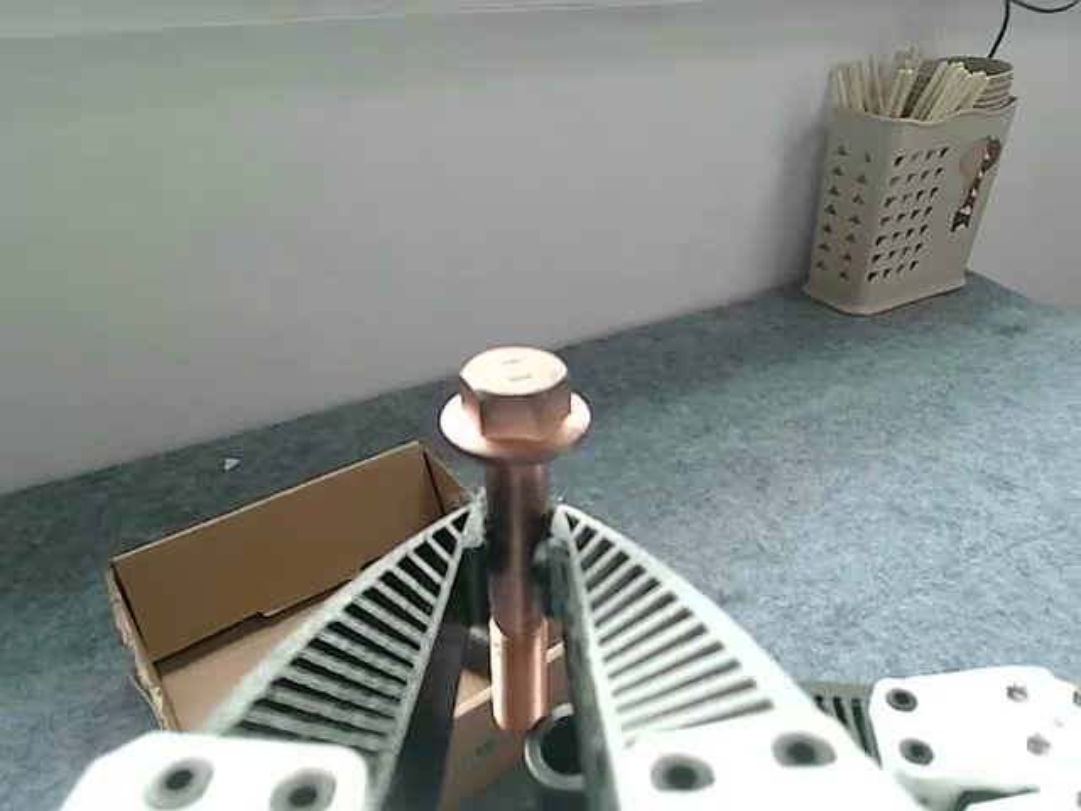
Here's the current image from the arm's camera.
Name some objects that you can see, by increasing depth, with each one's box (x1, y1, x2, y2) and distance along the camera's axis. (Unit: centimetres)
1. brown cardboard box: [106, 443, 520, 808]; 34.2 cm
2. beige plastic basket: [804, 98, 1017, 316]; 59.6 cm

